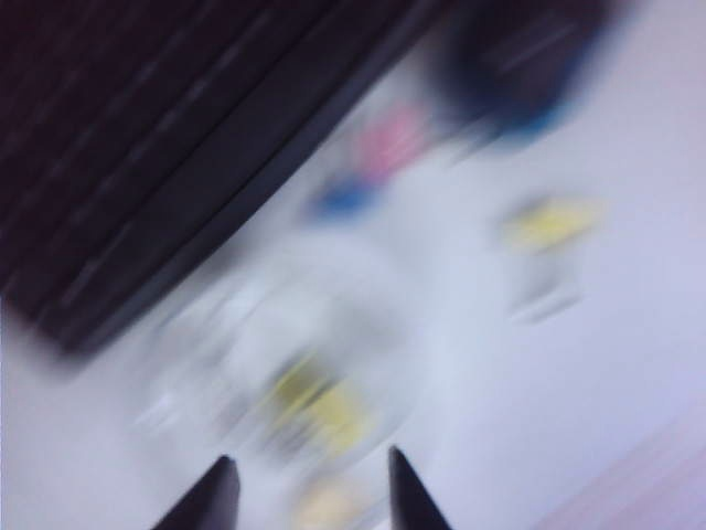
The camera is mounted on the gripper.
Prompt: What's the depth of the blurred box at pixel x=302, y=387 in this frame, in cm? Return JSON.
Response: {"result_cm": 22.7}

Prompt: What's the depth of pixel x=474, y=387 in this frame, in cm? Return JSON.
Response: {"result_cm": 22.1}

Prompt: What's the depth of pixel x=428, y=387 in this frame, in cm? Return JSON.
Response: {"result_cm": 22.3}

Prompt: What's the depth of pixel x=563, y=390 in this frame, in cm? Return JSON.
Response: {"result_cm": 21.9}

